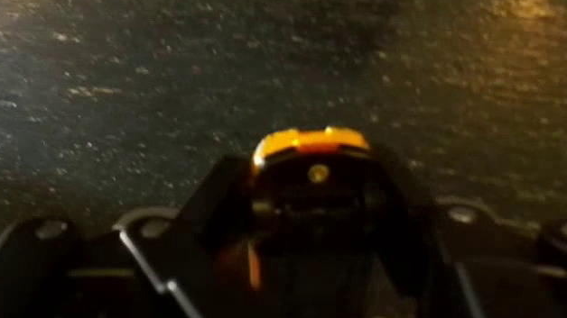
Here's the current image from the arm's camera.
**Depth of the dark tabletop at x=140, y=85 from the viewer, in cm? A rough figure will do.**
The dark tabletop at x=140, y=85 sits about 26 cm away.

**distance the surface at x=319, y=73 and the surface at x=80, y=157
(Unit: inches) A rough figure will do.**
Roughly 4 in in a straight line.

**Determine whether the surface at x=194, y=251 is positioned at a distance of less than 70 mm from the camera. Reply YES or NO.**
NO

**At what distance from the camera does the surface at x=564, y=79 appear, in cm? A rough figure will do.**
The surface at x=564, y=79 sits about 24 cm away.

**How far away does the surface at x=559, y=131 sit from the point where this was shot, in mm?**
It's about 241 mm away.

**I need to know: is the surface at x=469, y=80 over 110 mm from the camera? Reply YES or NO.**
YES

